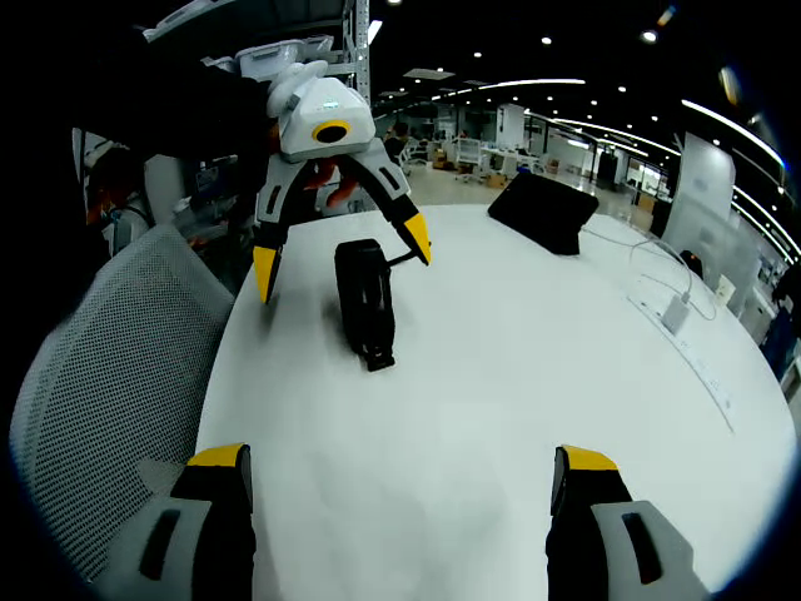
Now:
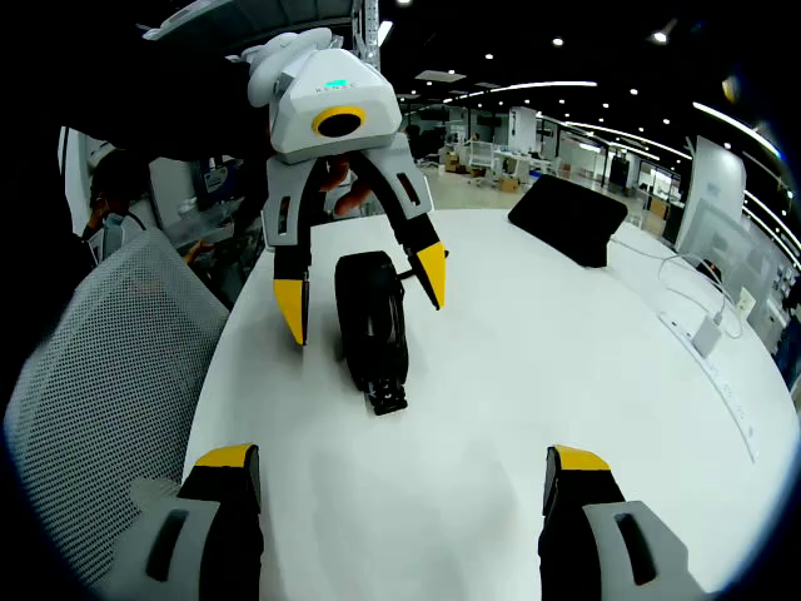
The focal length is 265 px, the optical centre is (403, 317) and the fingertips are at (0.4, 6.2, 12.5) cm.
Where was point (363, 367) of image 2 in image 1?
[359, 330]
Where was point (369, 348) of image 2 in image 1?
[365, 313]
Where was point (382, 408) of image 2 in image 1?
[373, 364]
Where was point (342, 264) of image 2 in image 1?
[340, 249]
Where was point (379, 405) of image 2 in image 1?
[371, 360]
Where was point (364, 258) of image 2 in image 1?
[358, 244]
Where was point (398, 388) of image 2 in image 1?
[387, 347]
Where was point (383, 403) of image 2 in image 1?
[374, 360]
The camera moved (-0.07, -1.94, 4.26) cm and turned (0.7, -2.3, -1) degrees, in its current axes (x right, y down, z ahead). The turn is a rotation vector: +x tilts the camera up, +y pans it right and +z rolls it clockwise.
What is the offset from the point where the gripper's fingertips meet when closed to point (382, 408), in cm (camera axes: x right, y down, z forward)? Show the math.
Match in image 1: (373, 364)
Lens distortion: too large to triangulate
Depth by eye ≈ 17.7 cm
Right of the camera ≈ -1.5 cm
Down from the camera ≈ 6.3 cm
Offset = (right, down, depth) - fingertips = (-1.5, 6.3, 17.7) - (0.4, 6.2, 12.5) = (-1.9, 0.1, 5.2) cm
Between the fingers? no
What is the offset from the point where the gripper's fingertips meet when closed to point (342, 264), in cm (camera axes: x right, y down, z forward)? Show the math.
Match in image 1: (340, 249)
Lens distortion: small
With the camera's turn undone = (340, 249) rotated by (-0.7, 2.3, 1) degrees = (352, 252)
Shift in y = 252 - 264 = -12 px
Pixels from centre = 252 - 317 = -65 px
Depth = (focal length · move down - pixels from centre · move ahead) / shift = (265 · (-1.94) - (-65) · 4.26) / (-12) = (-514.1 - (-276.9)) / (-12) = -237.2 / (-12) = 19.8 cm
Right of the camera ≈ -4.7 cm
Down from the camera ≈ -4.1 cm
Offset = (right, down, depth) - fingertips = (-4.7, -4.1, 19.8) - (0.4, 6.2, 12.5) = (-5.1, -10.3, 7.3) cm
Between the fingers? no
